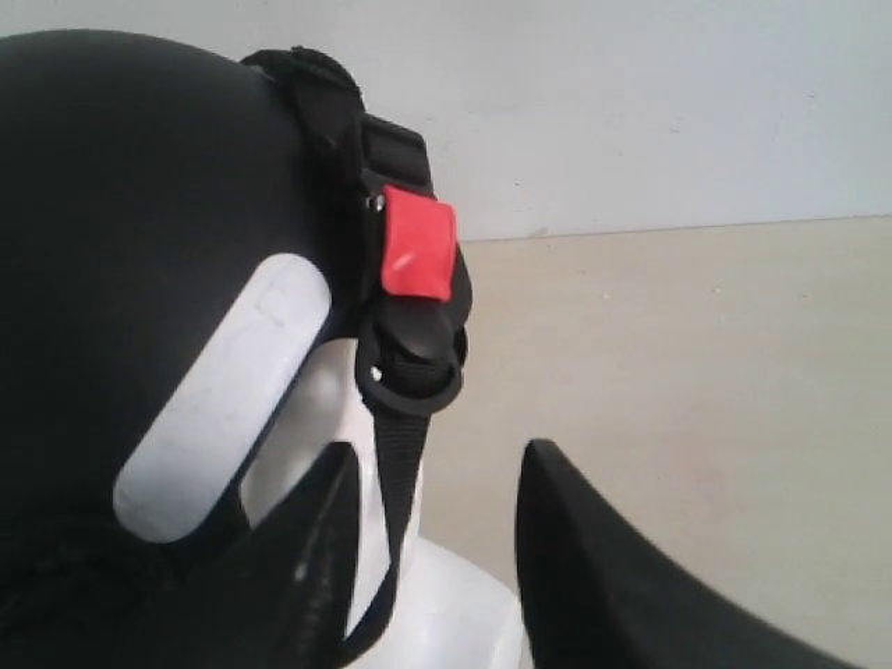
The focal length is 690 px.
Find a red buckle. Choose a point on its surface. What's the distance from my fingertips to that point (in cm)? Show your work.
Where the fingertips would meet: pixel (440, 487), depth: about 12.0 cm
Red buckle: pixel (423, 230), depth: about 16.1 cm
Forward = object depth - fingertip depth = 16.1 - 12.0 = 4.1 cm
Right of the fingertips: about -0.4 cm
Down from the fingertips: about -4.9 cm
Distance = sqrt(forward^2 + right^2 + down^2) = sqrt(4.1^2 + (-0.4)^2 + (-4.9)^2) = 6.4 cm
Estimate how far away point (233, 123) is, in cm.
17.1
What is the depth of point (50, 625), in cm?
12.6
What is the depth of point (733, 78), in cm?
55.8
